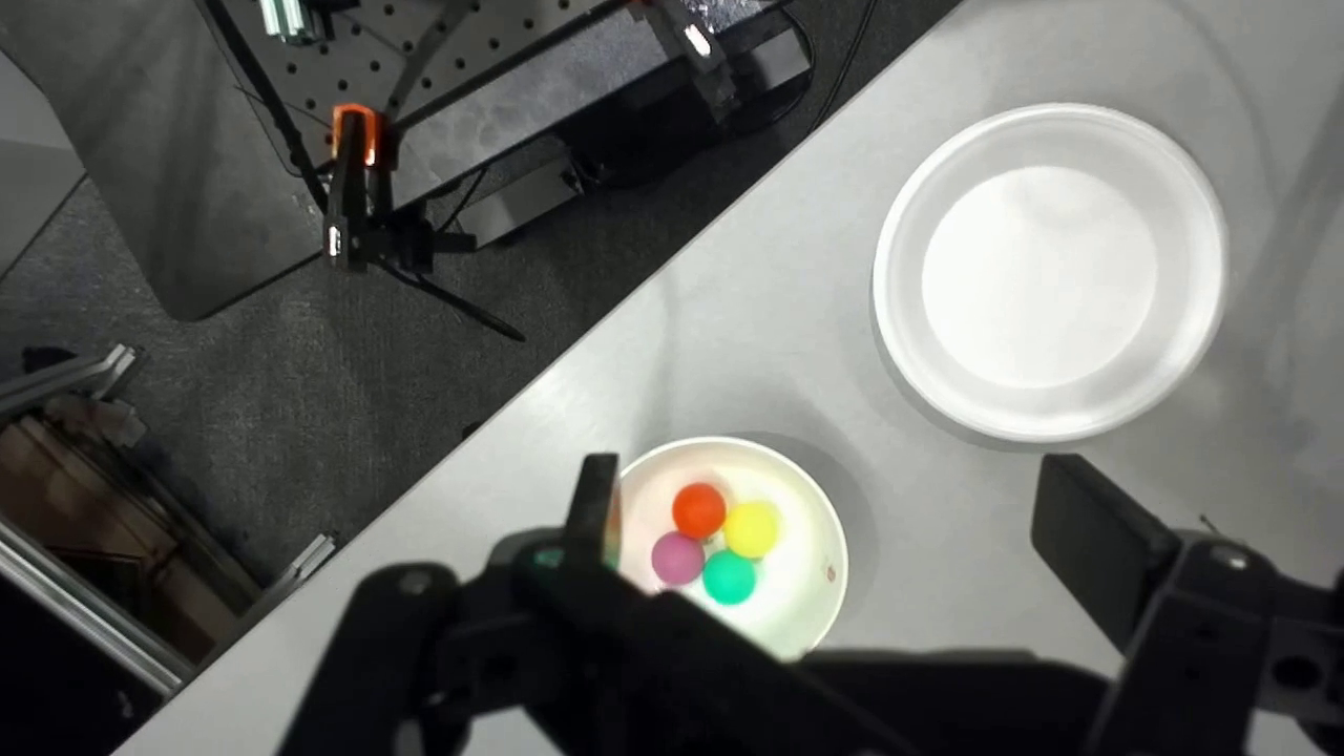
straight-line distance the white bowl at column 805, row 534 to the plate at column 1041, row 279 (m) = 0.24
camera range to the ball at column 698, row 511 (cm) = 54
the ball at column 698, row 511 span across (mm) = 40
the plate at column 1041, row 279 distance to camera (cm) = 53
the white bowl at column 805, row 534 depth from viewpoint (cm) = 55
